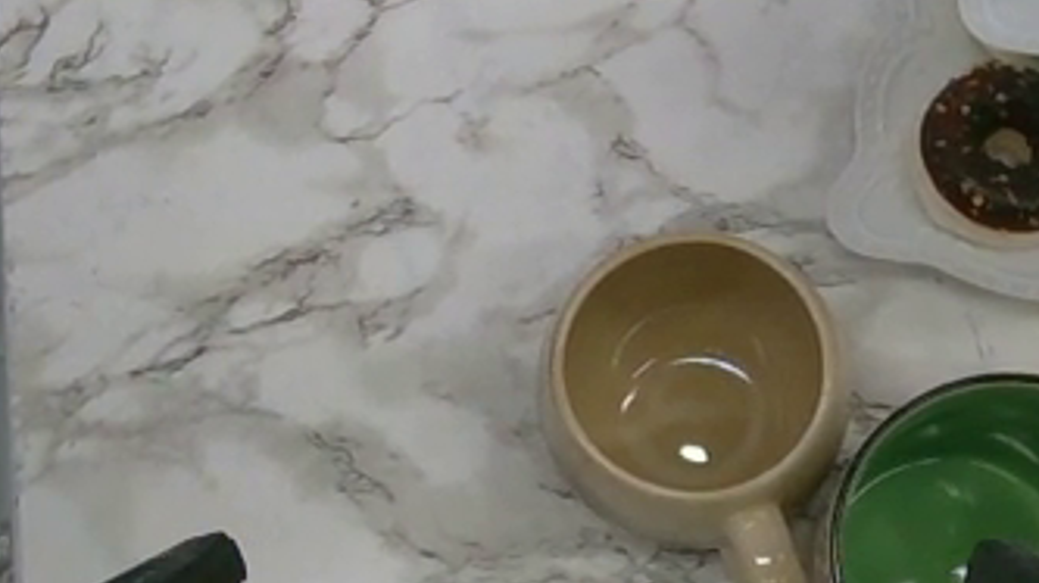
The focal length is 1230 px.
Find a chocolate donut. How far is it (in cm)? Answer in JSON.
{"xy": [1009, 154], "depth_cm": 45.1}
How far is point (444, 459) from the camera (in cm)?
45.6
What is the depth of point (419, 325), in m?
0.47
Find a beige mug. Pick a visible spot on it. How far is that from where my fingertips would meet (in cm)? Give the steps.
Where the fingertips would meet: at (600, 566), depth ≈ 14.9 cm
Beige mug: at (697, 366), depth ≈ 44.4 cm
Ahead = object depth - fingertip depth = 44.4 - 14.9 = 29.5 cm
Right of the fingertips ≈ 2.2 cm
Down from the fingertips ≈ -3.5 cm
Distance = √(ahead² + right² + down²) = √(29.5² + 2.2² + (-3.5)²) = 29.8 cm
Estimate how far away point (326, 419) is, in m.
0.46
